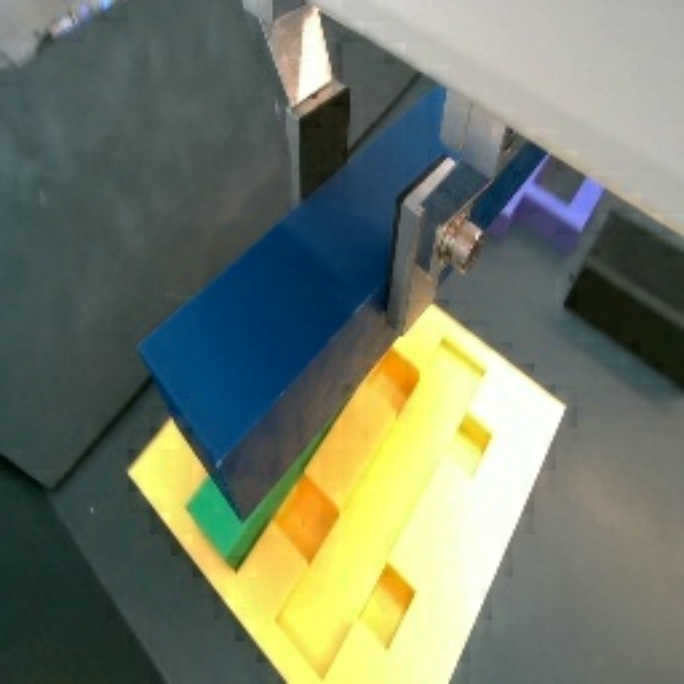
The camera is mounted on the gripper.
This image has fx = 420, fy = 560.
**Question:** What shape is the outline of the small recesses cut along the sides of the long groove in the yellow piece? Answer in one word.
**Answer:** Rectangular

**Question:** If you measured straight from the point at (404, 546) to the board at (495, 508) with a ruler, what would you get?
**Answer:** 6.6 centimeters.

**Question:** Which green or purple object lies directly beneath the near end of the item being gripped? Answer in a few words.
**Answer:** the green block

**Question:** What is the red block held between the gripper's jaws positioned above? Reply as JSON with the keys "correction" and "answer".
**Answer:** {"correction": "The block held between the jaws is blue, not red.", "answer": "a yellow board with recesses"}

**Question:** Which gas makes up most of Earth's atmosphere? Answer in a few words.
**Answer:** Nitrogen gas

**Question:** Is the camera closer to the point at (663, 458) than to the board at (495, 508)? Yes or no?
**Answer:** No.

